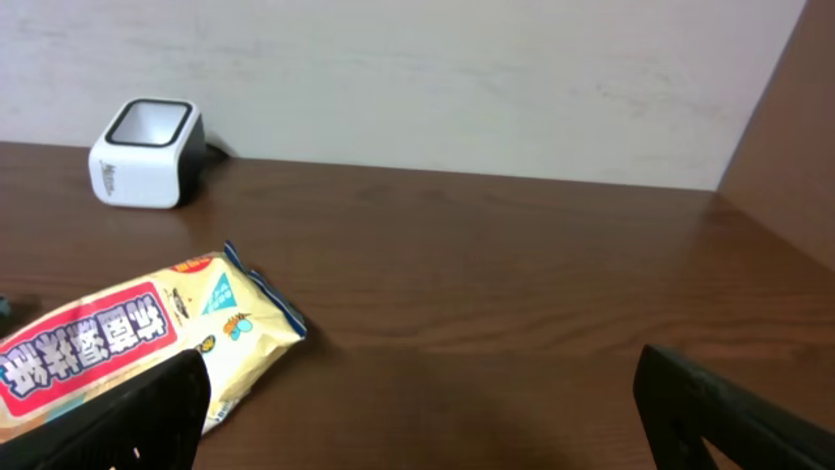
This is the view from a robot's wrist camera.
Q: In which direction and by how much should the end effector translate sideways to align with the chip bag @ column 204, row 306, in inches? Just the number. Use signs: + is right.
A: -5.3
Q: Question for the scene: gripper goes 3 inches ahead in its facing direction — is the chip bag still beyond it?
A: yep
